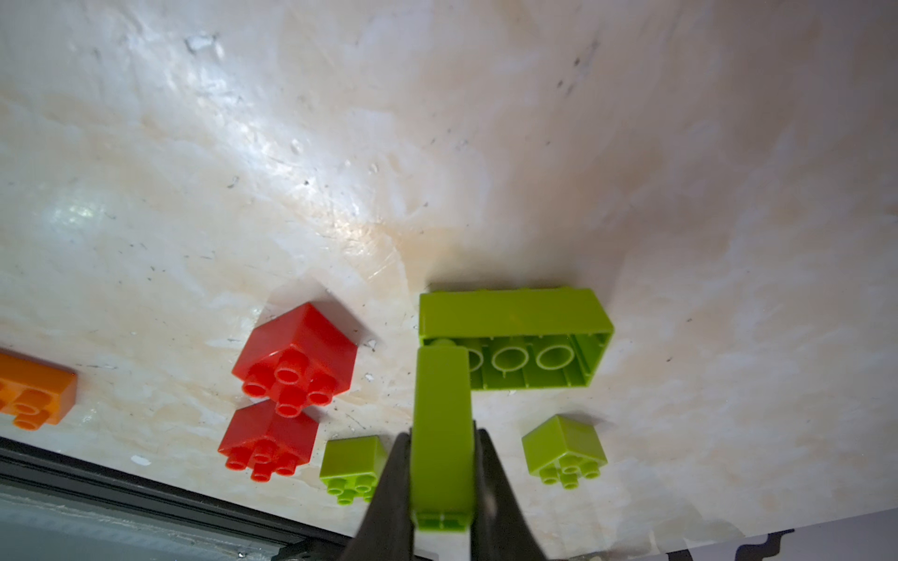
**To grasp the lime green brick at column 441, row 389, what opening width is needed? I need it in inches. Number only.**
0.6

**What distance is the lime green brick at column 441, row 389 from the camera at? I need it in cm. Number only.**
8.5

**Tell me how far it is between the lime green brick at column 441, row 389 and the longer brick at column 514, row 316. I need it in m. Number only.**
0.035

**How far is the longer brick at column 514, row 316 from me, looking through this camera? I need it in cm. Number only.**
10.4

